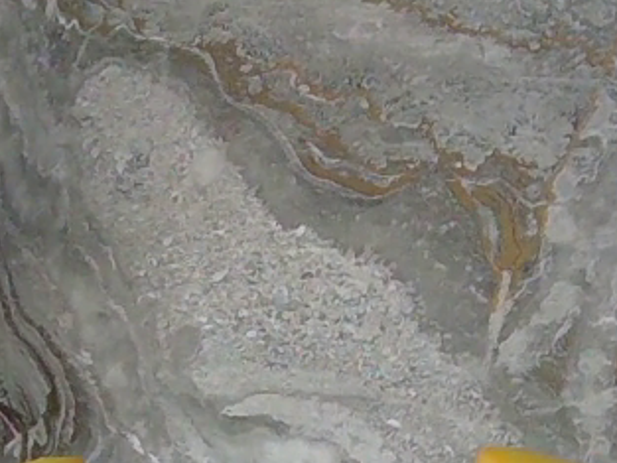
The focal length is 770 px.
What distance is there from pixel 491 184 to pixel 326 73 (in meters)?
0.059

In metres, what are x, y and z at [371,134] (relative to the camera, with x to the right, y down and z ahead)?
(0.017, -0.027, 0.214)

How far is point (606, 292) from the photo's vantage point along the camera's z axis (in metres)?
0.182

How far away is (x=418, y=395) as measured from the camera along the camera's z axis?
0.652 ft

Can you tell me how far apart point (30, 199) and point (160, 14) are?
81 mm

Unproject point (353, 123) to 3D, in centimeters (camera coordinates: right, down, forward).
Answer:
(1.3, -3.1, 21.7)

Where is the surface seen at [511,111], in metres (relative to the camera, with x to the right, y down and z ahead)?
(0.051, -0.031, 0.197)

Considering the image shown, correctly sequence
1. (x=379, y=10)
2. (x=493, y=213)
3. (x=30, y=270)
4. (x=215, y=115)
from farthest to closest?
(x=30, y=270) → (x=215, y=115) → (x=379, y=10) → (x=493, y=213)

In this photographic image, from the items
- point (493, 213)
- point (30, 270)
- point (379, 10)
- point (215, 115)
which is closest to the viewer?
point (493, 213)

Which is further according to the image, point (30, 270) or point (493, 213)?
point (30, 270)

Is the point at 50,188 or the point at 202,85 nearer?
the point at 202,85

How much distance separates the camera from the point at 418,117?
0.208 metres

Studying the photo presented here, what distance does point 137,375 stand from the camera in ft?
0.790

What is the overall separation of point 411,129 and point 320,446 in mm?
89

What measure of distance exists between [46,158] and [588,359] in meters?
0.191

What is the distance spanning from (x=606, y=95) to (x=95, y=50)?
0.170 metres

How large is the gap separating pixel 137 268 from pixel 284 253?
0.178 feet

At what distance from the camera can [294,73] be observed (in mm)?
228

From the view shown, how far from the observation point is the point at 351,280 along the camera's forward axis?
0.693 ft

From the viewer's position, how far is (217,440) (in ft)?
0.735

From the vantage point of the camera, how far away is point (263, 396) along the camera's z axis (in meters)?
0.219

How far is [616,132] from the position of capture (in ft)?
0.605

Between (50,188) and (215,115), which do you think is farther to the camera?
(50,188)
